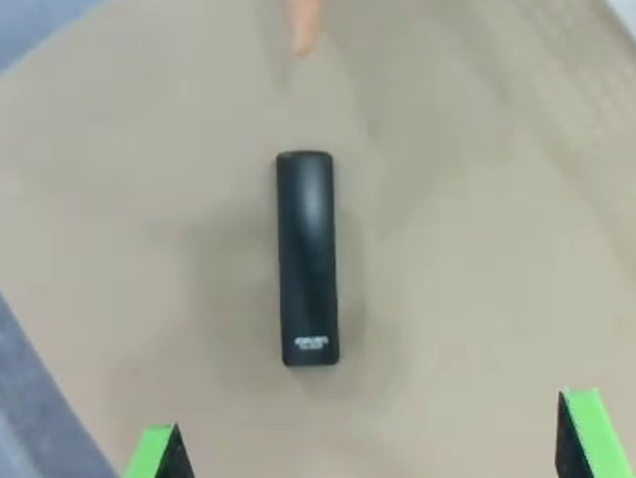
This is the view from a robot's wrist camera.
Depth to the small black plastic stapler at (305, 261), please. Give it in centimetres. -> 33.1 cm from the camera.
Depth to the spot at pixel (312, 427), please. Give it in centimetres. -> 37.5 cm from the camera.
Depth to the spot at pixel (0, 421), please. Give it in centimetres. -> 123.5 cm from the camera.
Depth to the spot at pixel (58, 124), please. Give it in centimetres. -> 38.2 cm from the camera.
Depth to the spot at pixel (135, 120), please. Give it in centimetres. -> 38.4 cm from the camera.
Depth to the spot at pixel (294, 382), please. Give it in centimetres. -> 37.6 cm from the camera.
